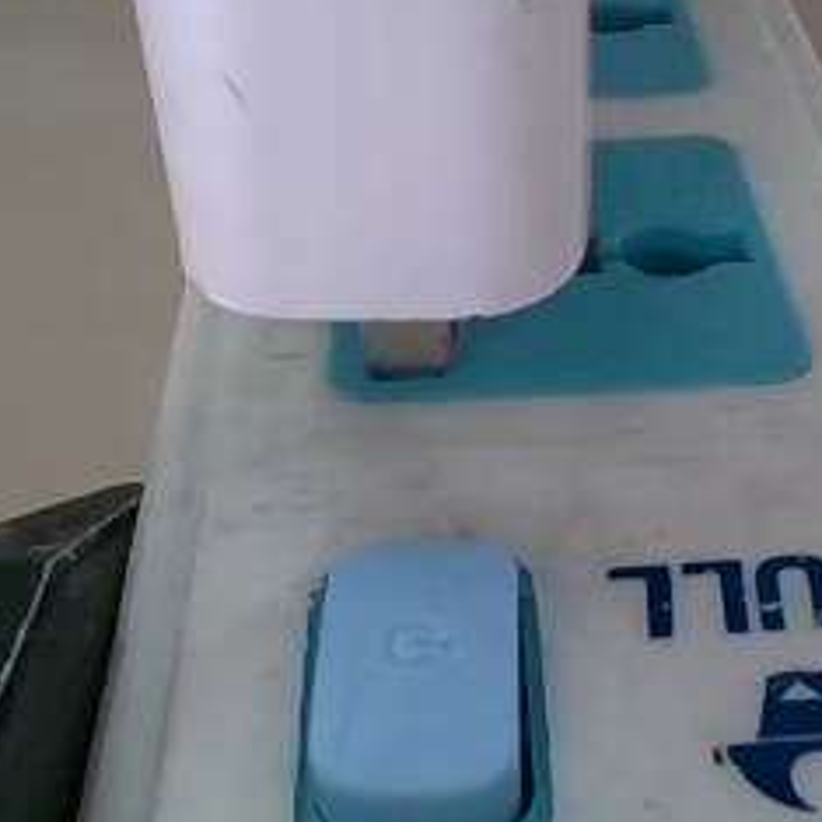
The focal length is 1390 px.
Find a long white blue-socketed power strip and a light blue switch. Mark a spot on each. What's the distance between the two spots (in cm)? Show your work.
Long white blue-socketed power strip: pixel (760, 792), depth ≈ 7.0 cm
Light blue switch: pixel (417, 634), depth ≈ 7.3 cm
Offset across the image ≈ 1.9 cm
Depth offset = 7.3 - 7.0 = 0.3 cm
Total distance = √(offset across the image² + depth offset²) = √(1.9² + 0.3²) = 1.9 cm
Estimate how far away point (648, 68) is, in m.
0.126
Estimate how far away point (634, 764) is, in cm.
7.2
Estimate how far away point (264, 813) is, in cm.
6.9
